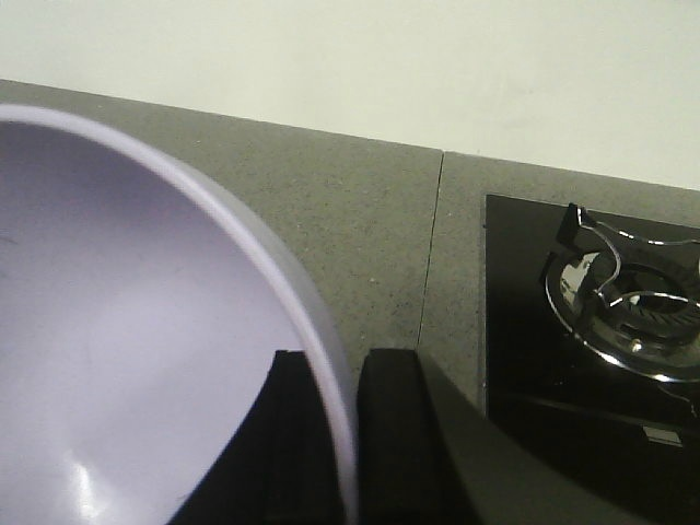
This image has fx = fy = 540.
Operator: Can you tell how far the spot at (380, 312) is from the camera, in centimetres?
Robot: 52.4 centimetres.
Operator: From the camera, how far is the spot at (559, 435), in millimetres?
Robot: 429 millimetres.
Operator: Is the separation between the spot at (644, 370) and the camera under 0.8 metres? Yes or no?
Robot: Yes.
